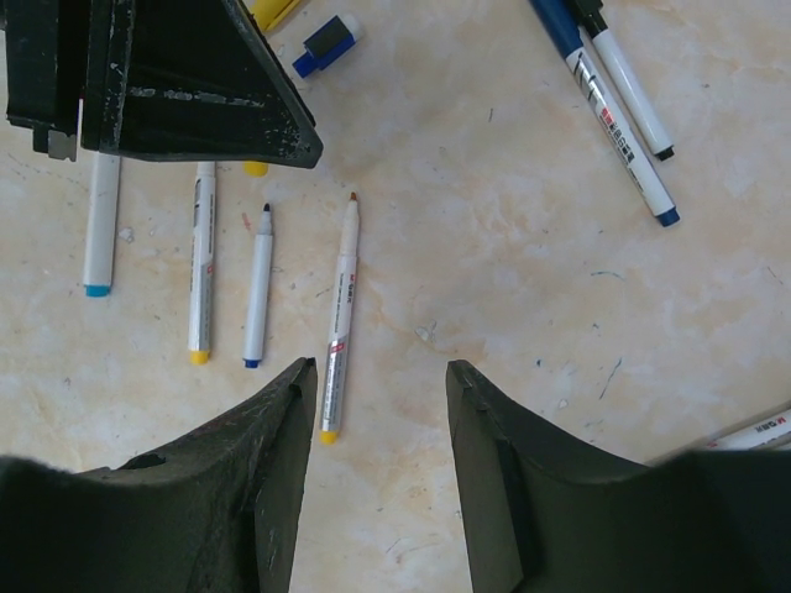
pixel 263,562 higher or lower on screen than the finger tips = Lower
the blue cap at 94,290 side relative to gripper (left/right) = Left
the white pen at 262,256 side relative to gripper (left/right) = Left
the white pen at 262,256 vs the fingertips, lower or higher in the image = Higher
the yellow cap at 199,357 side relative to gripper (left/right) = Left
